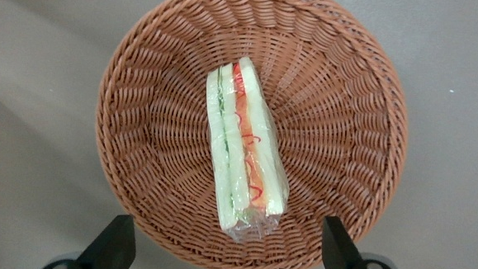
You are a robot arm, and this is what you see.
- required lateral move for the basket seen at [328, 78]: Right
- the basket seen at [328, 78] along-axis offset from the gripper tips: 17.0 cm
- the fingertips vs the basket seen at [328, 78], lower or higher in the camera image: Lower
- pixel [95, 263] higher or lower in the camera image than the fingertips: Lower
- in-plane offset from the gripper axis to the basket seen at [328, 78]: Right: 8.7 cm / up: 6.5 cm
